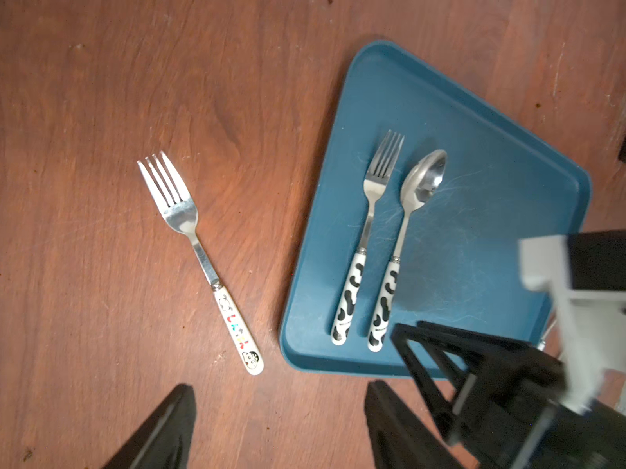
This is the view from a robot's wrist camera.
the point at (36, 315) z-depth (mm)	152
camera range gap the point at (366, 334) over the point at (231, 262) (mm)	67
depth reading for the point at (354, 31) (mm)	217
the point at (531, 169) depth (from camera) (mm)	338
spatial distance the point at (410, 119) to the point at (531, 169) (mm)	190
